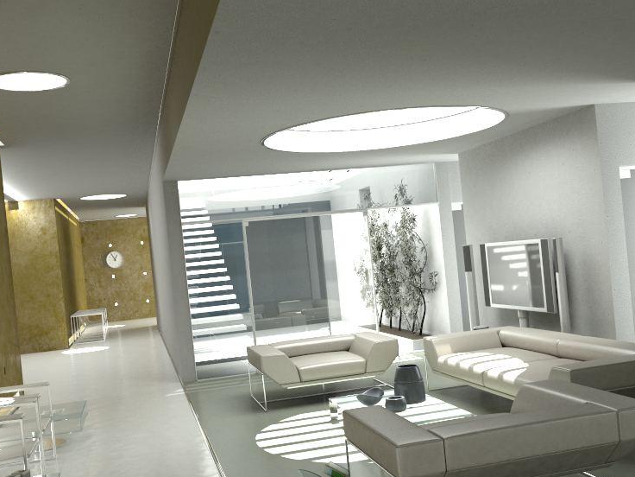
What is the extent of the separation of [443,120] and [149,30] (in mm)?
3992

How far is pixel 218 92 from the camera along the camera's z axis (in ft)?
17.3

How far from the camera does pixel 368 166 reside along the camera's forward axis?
10866mm

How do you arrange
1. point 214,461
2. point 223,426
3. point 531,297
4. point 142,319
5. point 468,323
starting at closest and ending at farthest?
point 214,461, point 223,426, point 531,297, point 468,323, point 142,319

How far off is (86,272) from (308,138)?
17476 millimetres

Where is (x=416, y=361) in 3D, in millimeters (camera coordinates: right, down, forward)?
(1304, 1623, 10053)

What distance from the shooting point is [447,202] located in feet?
36.7

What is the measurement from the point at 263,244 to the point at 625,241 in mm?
4863

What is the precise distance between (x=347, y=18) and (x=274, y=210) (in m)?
6.79

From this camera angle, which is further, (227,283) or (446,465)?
(227,283)

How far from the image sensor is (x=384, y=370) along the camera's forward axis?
799cm

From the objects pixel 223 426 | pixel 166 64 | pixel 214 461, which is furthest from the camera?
pixel 223 426

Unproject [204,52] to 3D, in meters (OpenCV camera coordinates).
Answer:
(-0.62, -1.02, 4.24)

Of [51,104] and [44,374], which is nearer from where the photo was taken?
[51,104]

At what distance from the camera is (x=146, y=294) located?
81.5 ft

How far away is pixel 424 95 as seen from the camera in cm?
608

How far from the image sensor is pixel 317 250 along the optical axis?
35.0ft

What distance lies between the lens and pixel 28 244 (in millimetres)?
16559

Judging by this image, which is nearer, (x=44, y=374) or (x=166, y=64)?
(x=166, y=64)

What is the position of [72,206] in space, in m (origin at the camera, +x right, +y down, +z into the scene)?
(-6.06, -0.80, 18.99)

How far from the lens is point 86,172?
1309cm

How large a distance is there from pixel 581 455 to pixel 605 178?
13.0ft

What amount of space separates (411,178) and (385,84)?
5627 millimetres
